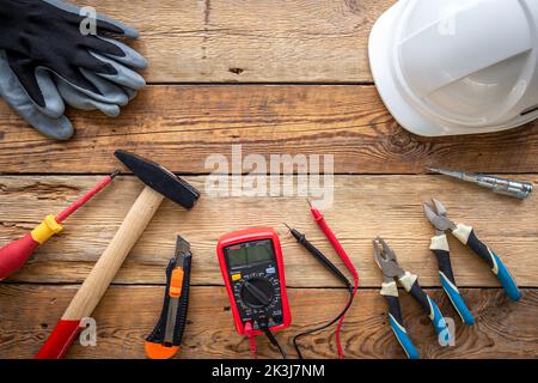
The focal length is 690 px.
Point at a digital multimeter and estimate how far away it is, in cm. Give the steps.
Position in the image: (255, 279)
Opposite edges: (244, 230), (266, 328)
Size in pixels = sqrt((266 - 244)^2 + (328 - 230)^2) = 100 px
Actual size: about 13.0 cm
Distance = focal length * actual size / size in pixels = 690 * 13.0 / 100 = 89.7 cm
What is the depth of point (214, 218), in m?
0.95
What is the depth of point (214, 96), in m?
0.94
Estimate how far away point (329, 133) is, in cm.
94.9
